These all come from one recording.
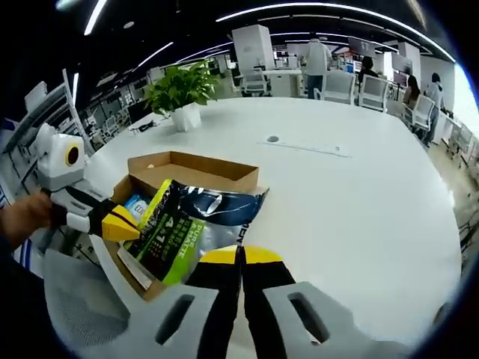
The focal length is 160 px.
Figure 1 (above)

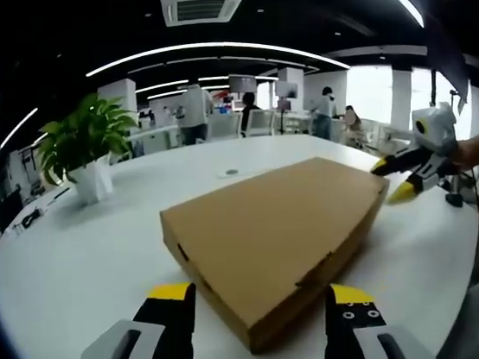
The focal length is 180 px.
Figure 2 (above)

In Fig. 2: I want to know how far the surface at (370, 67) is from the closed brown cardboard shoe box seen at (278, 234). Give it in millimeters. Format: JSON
{"estimate_mm": 5418}
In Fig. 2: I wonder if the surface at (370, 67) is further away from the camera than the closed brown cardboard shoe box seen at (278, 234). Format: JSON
{"estimate": true}
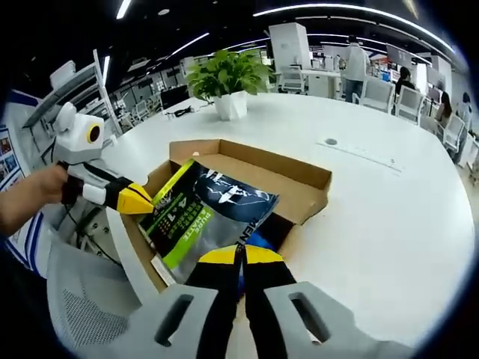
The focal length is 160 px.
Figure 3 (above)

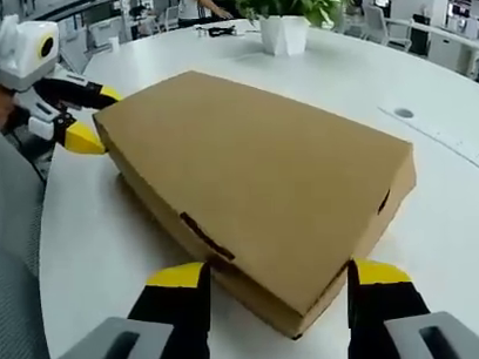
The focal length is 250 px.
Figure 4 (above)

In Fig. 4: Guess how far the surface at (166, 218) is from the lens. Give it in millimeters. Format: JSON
{"estimate_mm": 160}
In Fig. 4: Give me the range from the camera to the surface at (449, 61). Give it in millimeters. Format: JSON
{"estimate_mm": 1803}
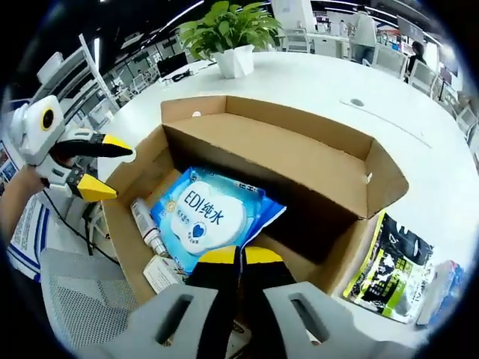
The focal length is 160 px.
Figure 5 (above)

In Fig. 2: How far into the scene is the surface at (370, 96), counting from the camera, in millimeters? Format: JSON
{"estimate_mm": 3486}
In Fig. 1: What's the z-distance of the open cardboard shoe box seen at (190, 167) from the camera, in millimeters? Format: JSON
{"estimate_mm": 425}
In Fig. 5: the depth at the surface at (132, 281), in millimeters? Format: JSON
{"estimate_mm": 90}
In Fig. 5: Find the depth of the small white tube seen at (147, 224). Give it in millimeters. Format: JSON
{"estimate_mm": 190}
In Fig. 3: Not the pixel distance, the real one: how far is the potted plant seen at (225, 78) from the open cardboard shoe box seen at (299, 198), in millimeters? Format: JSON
{"estimate_mm": 495}
